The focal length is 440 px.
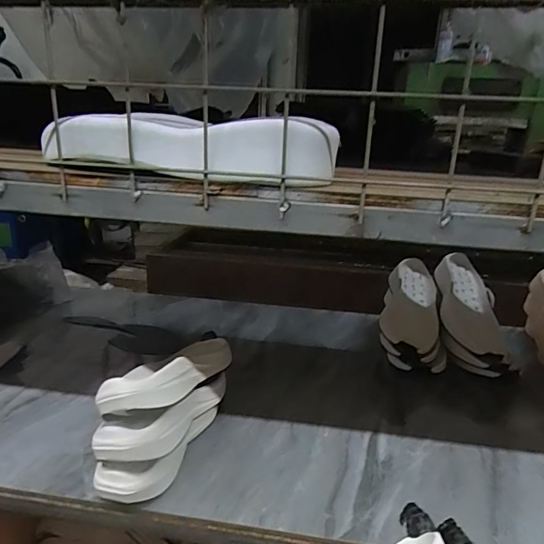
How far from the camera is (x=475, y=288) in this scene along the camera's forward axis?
0.94 metres

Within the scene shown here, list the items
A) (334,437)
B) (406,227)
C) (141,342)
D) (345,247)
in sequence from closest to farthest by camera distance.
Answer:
(406,227) < (334,437) < (141,342) < (345,247)

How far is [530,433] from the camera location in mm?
739

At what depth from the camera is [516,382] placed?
30.47 inches

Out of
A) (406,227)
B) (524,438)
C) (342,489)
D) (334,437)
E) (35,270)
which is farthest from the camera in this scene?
(35,270)

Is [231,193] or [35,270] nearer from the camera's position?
[231,193]

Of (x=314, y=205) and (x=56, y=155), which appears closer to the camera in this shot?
(x=314, y=205)

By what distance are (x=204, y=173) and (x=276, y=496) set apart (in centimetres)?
40.3

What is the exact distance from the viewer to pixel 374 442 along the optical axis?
64.5cm

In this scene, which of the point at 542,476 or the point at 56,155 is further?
the point at 542,476

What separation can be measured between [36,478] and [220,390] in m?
0.26

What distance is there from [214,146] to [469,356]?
2.091 ft

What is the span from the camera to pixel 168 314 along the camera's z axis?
1076 mm

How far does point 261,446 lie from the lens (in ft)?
2.06

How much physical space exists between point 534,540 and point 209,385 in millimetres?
436

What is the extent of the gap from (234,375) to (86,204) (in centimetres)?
48.9

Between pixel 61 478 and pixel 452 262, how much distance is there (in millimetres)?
853

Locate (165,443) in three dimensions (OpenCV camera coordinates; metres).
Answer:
(-0.126, 0.203, 0.521)

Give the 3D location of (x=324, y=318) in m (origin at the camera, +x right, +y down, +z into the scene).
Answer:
(0.123, 0.110, 1.030)

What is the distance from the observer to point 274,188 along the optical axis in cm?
37.6

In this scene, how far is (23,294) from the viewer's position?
3.275 feet

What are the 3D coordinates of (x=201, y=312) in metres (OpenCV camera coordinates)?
(-0.172, 0.098, 1.066)

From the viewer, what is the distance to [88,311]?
1.09 meters
